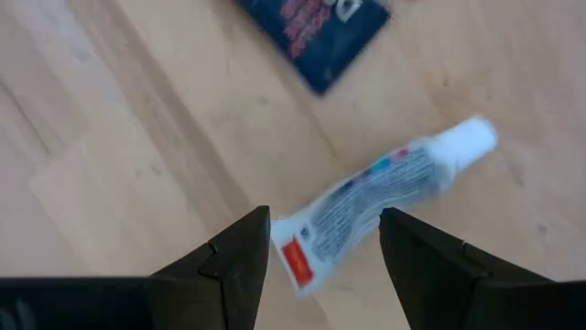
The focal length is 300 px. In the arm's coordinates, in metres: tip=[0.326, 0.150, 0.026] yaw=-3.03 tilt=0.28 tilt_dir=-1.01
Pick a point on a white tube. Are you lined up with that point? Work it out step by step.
White tube: pixel (316, 235)
Spot straight below the gripper: (324, 209)
Error right in the image ≈ -0.003 m
Error up in the image ≈ -0.011 m
Image right, in the arm's axes = (cos(yaw), sin(yaw)) = (cos(-3.03), sin(-3.03)) = (-0.994, -0.111)
Image up, in the arm's axes = (-sin(yaw), cos(yaw)) = (0.111, -0.994)
Move = error right * image right + error up * image up = -0.003 * (-0.994, -0.111) + (-0.011) * (0.111, -0.994) = (0.002, 0.011) m
Target = tip + move = (0.326, 0.150) + (0.002, 0.011) = (0.328, 0.161) m
Distance to move = sqrt(0.002^2 + 0.011^2) = 0.011 m
Lined up (within 0.02 m)? 0.011 < 0.02, so yes
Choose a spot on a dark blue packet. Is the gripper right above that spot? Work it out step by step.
Dark blue packet: pixel (322, 30)
Spot straight below the gripper: (324, 209)
Error right in the image ≈ -0.002 m
Error up in the image ≈ 0.074 m
Image right, in the arm's axes = (cos(yaw), sin(yaw)) = (cos(-3.03), sin(-3.03)) = (-0.994, -0.111)
Image up, in the arm's axes = (-sin(yaw), cos(yaw)) = (0.111, -0.994)
Move = error right * image right + error up * image up = -0.002 * (-0.994, -0.111) + 0.074 * (0.111, -0.994) = (0.010, -0.073) m
Target = tip + move = (0.326, 0.150) + (0.010, -0.073) = (0.336, 0.077) m
Distance to move = sqrt(0.010^2 + (-0.073)^2) = 0.074 m
Lined up (within 0.02 m)? 0.074 >= 0.02, so no
